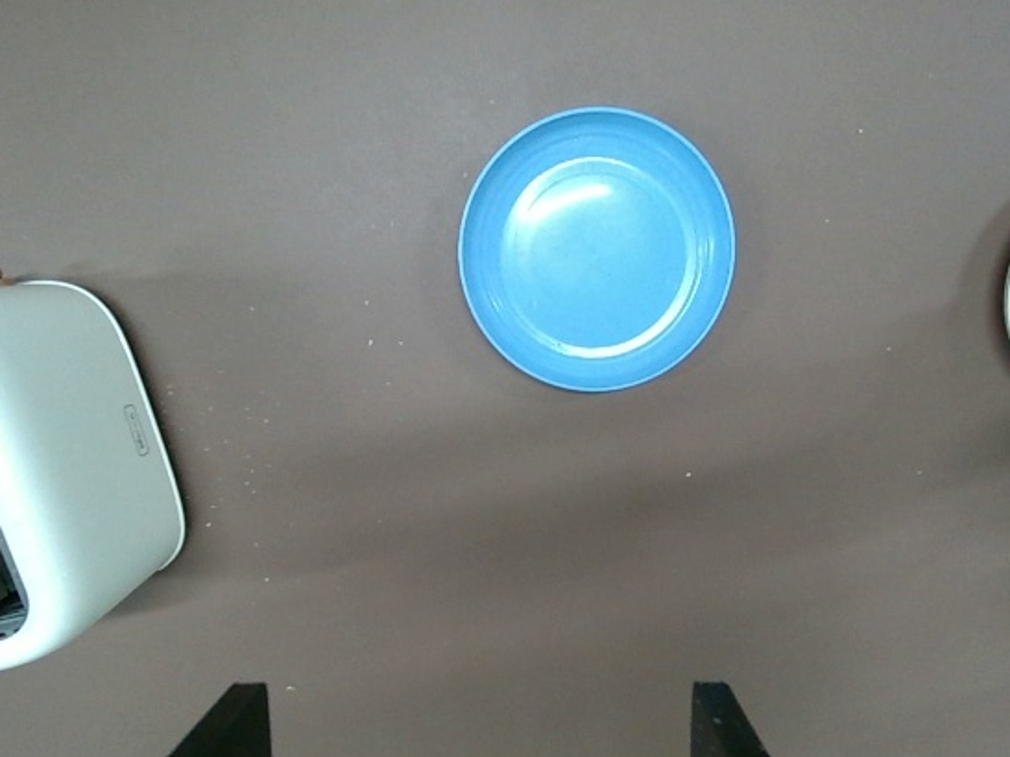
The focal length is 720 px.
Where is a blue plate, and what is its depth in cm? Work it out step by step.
Location: (599, 235)
Opposite edges: (498, 348), (696, 150)
Span in pixels = √((696 - 498)² + (348 - 150)²) = 280 px
True span ≈ 19.7 cm
Depth = focal length · true span / span in pixels = 720 · 19.7 / 280 = 50.7 cm
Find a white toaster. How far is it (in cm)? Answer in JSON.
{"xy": [56, 510], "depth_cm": 41.0}
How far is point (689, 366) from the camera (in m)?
0.553
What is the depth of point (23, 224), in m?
0.511
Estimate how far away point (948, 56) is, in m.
0.510
